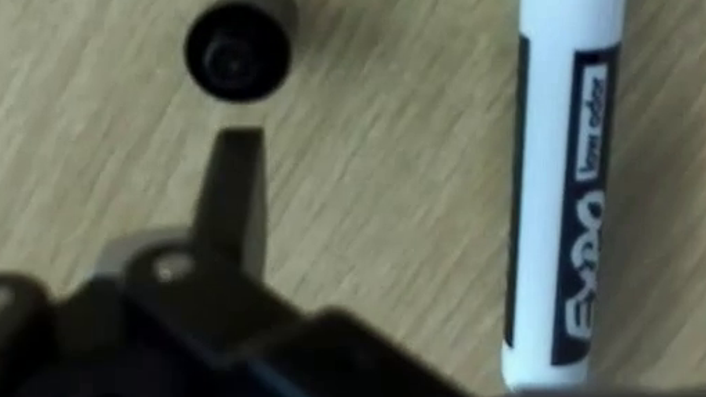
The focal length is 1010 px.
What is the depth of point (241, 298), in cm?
11.0
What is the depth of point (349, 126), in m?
0.21
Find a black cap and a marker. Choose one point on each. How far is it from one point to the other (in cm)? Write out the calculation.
Black cap: at (242, 38), depth ≈ 17.6 cm
Marker: at (566, 148), depth ≈ 18.6 cm
Gap in the image plane ≈ 6.2 cm
Depth gap = 18.6 - 17.6 = 1.0 cm
Total distance = √(gap in the image plane² + depth gap²) = √(6.2² + 1.0²) = 6.3 cm
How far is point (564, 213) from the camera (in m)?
0.19
